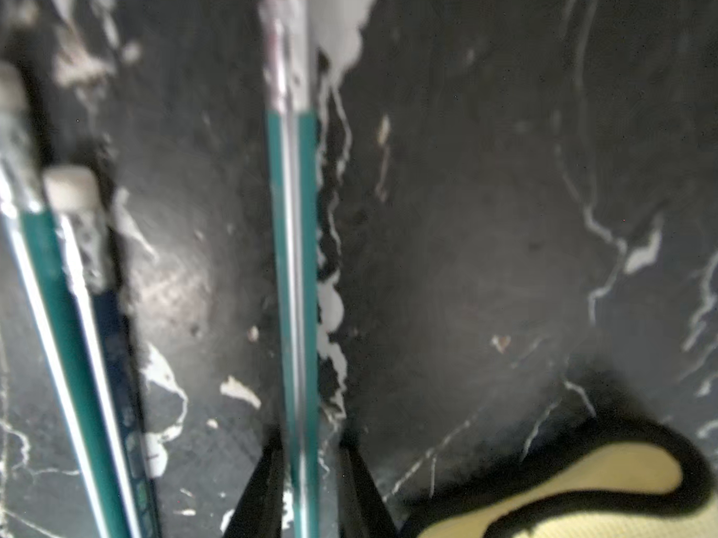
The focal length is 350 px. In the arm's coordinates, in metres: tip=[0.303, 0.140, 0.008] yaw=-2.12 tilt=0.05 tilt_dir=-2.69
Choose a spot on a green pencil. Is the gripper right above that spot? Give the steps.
Green pencil: at (295, 250)
Where the gripper would land: (315, 471)
Gap right in the image ≈ -0.004 m
Gap up in the image ≈ 0.064 m
Image right, in the arm's axes = (cos(yaw), sin(yaw)) = (cos(-2.12), sin(-2.12)) = (-0.522, -0.853)
Image up, in the arm's axes = (-sin(yaw), cos(yaw)) = (0.853, -0.522)
Move = gap right · image right + gap up · image up = -0.004 · (-0.522, -0.853) + 0.064 · (0.853, -0.522) = (0.057, -0.030) m
Goal = tip + move = (0.303, 0.140) + (0.057, -0.030) = (0.360, 0.110) m
Length of the move = √(0.057² + (-0.030)²) = 0.064 m
Lined up (within 0.02 m)? 0.064 ≥ 0.02, so no
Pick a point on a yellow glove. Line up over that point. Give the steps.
Yellow glove: at (587, 522)
Where the gripper would land: (315, 471)
Gap right in the image ≈ 0.064 m
Gap up in the image ≈ 0.001 m
Image right, in the arm's axes = (cos(yaw), sin(yaw)) = (cos(-2.12), sin(-2.12)) = (-0.522, -0.853)
Image up, in the arm's axes = (-sin(yaw), cos(yaw)) = (0.853, -0.522)
Move = gap right · image right + gap up · image up = 0.064 · (-0.522, -0.853) + 0.001 · (0.853, -0.522) = (-0.033, -0.055) m
Goal = tip + move = (0.303, 0.140) + (-0.033, -0.055) = (0.270, 0.085) m
Length of the move = √((-0.033)² + (-0.055)²) = 0.064 m
Lined up before moving (within 0.02 m)? 0.064 ≥ 0.02, so no
